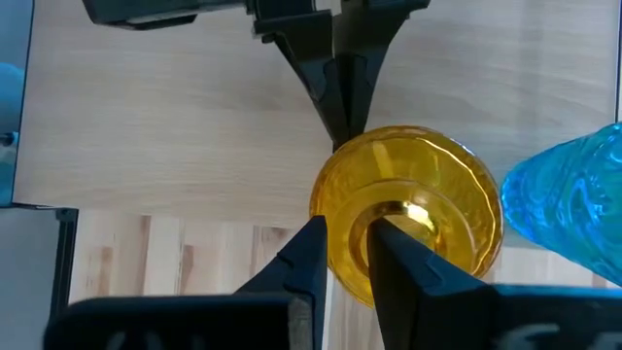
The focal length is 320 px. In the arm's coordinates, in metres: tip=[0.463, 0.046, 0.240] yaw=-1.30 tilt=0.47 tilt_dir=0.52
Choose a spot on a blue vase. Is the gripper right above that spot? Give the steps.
Blue vase: pixel (562, 186)
Spot straight below the gripper: (352, 218)
Error right in the picture ≈ 0.091 m
Error up in the picture ≈ 0.016 m
Picture right, in the arm's axes = (cos(yaw), sin(yaw)) = (cos(-1.30), sin(-1.30)) = (0.267, -0.964)
Picture up, in the arm's axes = (-sin(yaw), cos(yaw)) = (0.964, 0.267)
Move = error right × picture right + error up × picture up = 0.091 × (0.267, -0.964) + 0.016 × (0.964, 0.267) = (0.040, -0.083) m
Goal = tip + move = (0.463, 0.046) + (0.040, -0.083) = (0.503, -0.037) m
Distance to move = √(0.040² + (-0.083)²) = 0.092 m
Lined up (within 0.02 m)? 0.092 ≥ 0.02, so no
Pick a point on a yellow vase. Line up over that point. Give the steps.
Yellow vase: pixel (402, 175)
Spot straight below the gripper: (352, 218)
Error right in the picture ≈ 0.019 m
Error up in the picture ≈ 0.019 m
Picture right, in the arm's axes = (cos(yaw), sin(yaw)) = (cos(-1.30), sin(-1.30)) = (0.267, -0.964)
Picture up, in the arm's axes = (-sin(yaw), cos(yaw)) = (0.964, 0.267)
Move = error right × picture right + error up × picture up = 0.019 × (0.267, -0.964) + 0.019 × (0.964, 0.267) = (0.023, -0.013) m
Goal = tip + move = (0.463, 0.046) + (0.023, -0.013) = (0.486, 0.033) m
Distance to move = √(0.023² + (-0.013)²) = 0.026 m
Lined up before the move (within 0.02 m)? 0.026 ≥ 0.02, so no
